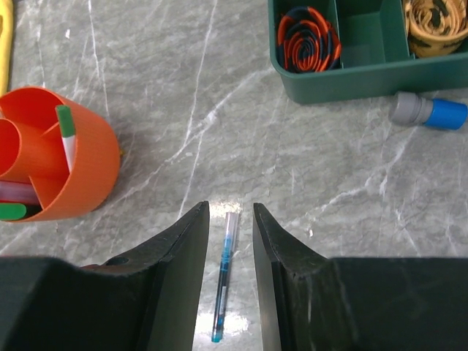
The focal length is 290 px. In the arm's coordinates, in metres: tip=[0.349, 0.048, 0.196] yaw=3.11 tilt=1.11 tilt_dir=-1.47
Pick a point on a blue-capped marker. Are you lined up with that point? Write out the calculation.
Blue-capped marker: pixel (410, 110)
Spot straight below the gripper: (277, 224)
Error right in the image ≈ 0.141 m
Error up in the image ≈ 0.109 m
Image right, in the arm's axes = (cos(yaw), sin(yaw)) = (cos(3.11), sin(3.11)) = (-1.000, 0.032)
Image up, in the arm's axes = (-sin(yaw), cos(yaw)) = (-0.032, -1.000)
Move = error right · image right + error up · image up = 0.141 · (-1.000, 0.032) + 0.109 · (-0.032, -1.000) = (-0.144, -0.104) m
Goal = tip + move = (0.349, 0.048) + (-0.144, -0.104) = (0.205, -0.056) m
Distance to move = √((-0.144)² + (-0.104)²) = 0.178 m
Lined up (within 0.02 m)? 0.178 ≥ 0.02, so no
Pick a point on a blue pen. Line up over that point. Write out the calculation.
Blue pen: pixel (231, 217)
Spot straight below the gripper: (277, 224)
Error right in the image ≈ -0.051 m
Error up in the image ≈ 0.008 m
Image right, in the arm's axes = (cos(yaw), sin(yaw)) = (cos(3.11), sin(3.11)) = (-1.000, 0.032)
Image up, in the arm's axes = (-sin(yaw), cos(yaw)) = (-0.032, -1.000)
Move = error right · image right + error up · image up = -0.051 · (-1.000, 0.032) + 0.008 · (-0.032, -1.000) = (0.051, -0.010) m
Goal = tip + move = (0.349, 0.048) + (0.051, -0.010) = (0.400, 0.038) m
Distance to move = √(0.051² + (-0.010)²) = 0.052 m
Already lined up (within 0.02 m)? 0.052 ≥ 0.02, so no
